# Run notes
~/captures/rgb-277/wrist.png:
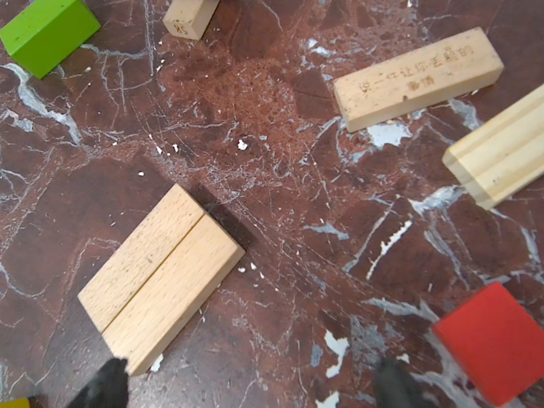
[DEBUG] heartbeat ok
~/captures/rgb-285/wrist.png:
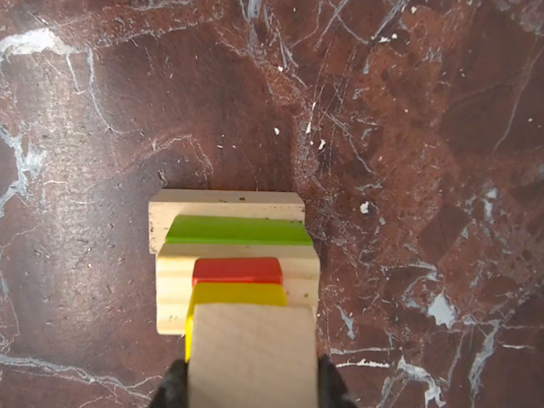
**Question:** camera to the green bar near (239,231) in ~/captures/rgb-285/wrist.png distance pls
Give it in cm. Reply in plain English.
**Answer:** It's roughly 16.1 centimeters from the lens.

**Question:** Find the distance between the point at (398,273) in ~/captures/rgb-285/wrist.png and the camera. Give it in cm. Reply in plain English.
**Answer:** Its depth is about 22.8 centimeters.

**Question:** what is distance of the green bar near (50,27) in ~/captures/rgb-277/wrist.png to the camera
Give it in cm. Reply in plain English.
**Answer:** Its depth is about 24.0 centimeters.

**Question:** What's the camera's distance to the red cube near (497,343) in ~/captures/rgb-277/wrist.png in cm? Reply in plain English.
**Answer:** It's about 15.0 centimeters away.

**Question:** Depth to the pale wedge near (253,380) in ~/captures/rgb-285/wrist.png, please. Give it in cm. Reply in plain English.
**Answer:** The camera is 8.8 centimeters from the pale wedge near (253,380) in ~/captures/rgb-285/wrist.png.

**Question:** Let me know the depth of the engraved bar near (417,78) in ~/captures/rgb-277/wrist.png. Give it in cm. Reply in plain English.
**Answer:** Roughly 18.6 centimeters.

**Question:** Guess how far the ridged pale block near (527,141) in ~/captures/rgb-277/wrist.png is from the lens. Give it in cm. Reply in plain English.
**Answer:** It's 16.8 centimeters away.

